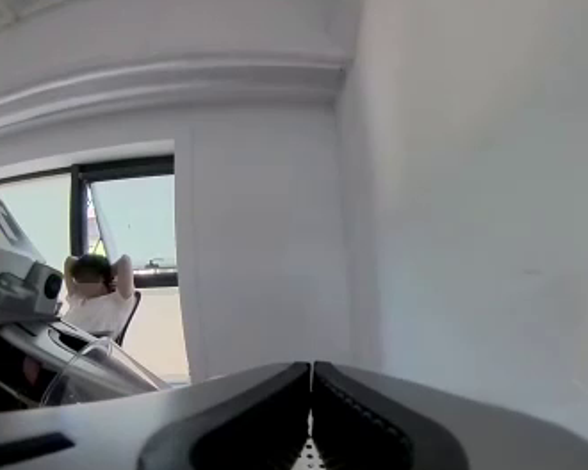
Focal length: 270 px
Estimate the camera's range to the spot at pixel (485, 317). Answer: I'd estimate 50.5 cm.
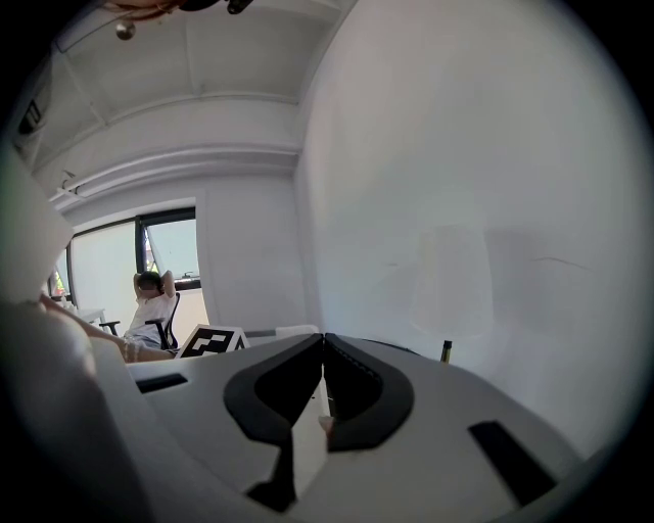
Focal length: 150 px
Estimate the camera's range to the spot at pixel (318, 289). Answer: I'd estimate 121.8 cm.
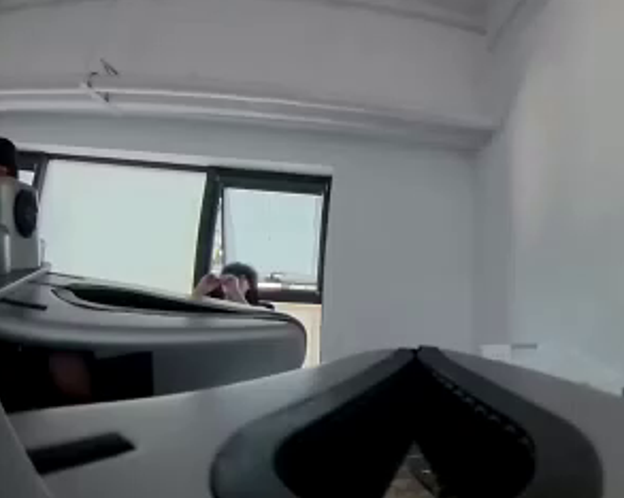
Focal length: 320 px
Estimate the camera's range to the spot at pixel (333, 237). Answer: I'd estimate 212.8 cm.
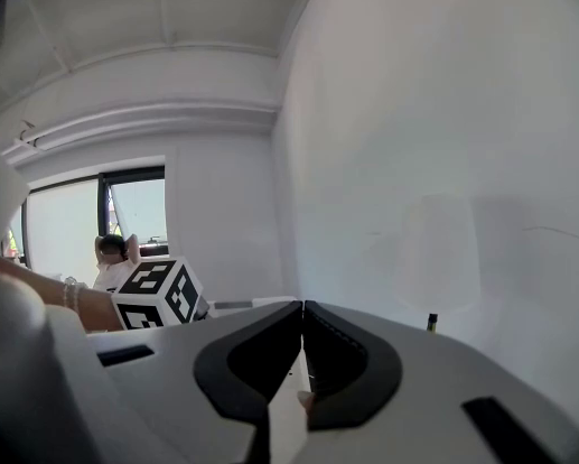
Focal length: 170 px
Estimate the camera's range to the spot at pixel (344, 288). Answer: I'd estimate 70.0 cm.
